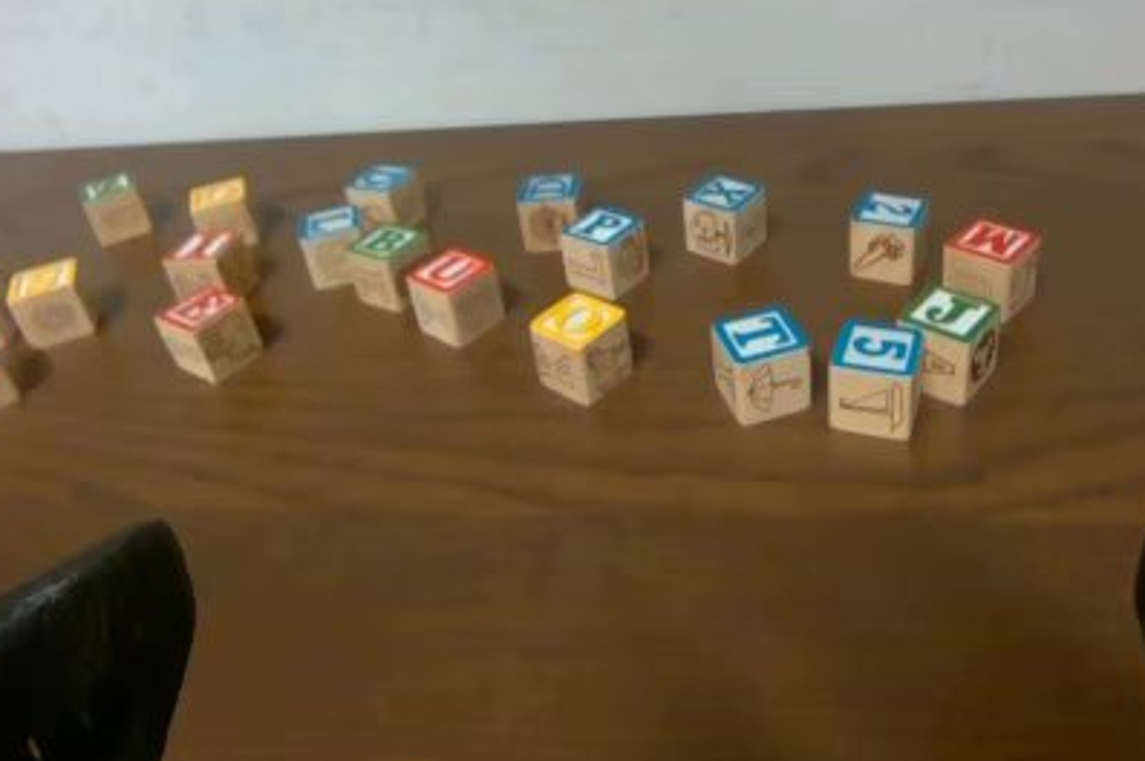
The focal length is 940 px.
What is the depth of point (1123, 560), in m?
0.28
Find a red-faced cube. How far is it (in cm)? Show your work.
Pixel: (460, 306)
Edge pixels: (436, 256), (476, 336)
Size in the image = √((476 - 436)² + (336 - 256)²) = 89 px
Actual size ≈ 4.0 cm
Depth = focal length × actual size / size in the image = 940 × 4.0 / 89 = 42.2 cm
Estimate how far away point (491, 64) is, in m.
0.62
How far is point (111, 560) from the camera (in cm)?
8.3
